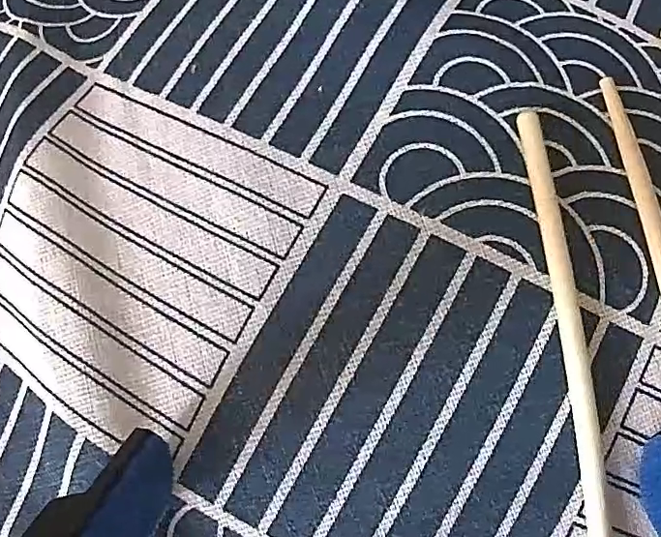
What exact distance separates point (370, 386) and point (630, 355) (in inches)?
2.25

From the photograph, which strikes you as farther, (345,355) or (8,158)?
(8,158)

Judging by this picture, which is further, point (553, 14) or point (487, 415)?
point (553, 14)

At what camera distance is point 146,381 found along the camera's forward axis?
12.7 centimetres

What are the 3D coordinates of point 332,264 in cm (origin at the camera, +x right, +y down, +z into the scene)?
(0.0, -0.1, 12.9)

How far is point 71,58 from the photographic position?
6.06 inches

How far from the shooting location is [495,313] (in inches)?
4.81

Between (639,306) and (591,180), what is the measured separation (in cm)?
3.1

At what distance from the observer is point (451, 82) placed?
13.7 cm

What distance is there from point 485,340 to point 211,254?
6.3 centimetres

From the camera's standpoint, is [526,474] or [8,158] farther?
[8,158]

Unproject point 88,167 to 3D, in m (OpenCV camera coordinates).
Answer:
(-0.062, -0.025, 0.142)

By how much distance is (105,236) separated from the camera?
0.14 m

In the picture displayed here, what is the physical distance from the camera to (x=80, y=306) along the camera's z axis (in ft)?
0.43

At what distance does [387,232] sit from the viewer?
0.13m

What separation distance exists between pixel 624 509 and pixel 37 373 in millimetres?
138

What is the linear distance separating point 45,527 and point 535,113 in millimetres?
131

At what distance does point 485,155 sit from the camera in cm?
13.1

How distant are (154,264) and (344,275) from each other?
45 mm

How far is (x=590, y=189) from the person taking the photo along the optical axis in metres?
0.13

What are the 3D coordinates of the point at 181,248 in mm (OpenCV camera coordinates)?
(-35, -5, 135)
